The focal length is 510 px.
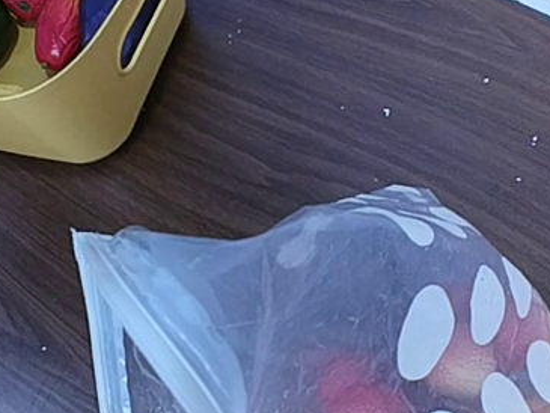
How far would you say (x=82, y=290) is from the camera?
0.329 m

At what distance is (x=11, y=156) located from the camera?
374mm

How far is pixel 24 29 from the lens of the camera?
418mm

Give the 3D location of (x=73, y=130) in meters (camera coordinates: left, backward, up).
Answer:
(0.128, -0.305, 0.048)

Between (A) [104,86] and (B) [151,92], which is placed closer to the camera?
(A) [104,86]

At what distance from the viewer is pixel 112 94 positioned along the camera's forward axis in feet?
1.014

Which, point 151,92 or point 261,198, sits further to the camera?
point 151,92

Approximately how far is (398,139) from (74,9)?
0.883 feet

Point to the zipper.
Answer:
(168, 327)

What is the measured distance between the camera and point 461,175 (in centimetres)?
33.4

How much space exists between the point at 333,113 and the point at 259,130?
2.13 inches

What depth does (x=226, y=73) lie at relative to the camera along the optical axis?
38.0 centimetres

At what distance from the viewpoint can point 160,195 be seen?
1.145ft

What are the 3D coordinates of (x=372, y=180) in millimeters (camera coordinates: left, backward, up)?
(-66, -339, 17)

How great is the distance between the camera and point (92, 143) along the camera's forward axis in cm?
32.9

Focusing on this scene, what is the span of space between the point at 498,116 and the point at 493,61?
5.1 centimetres

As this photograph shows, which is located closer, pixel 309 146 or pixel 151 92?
pixel 309 146

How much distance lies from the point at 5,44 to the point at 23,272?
210mm
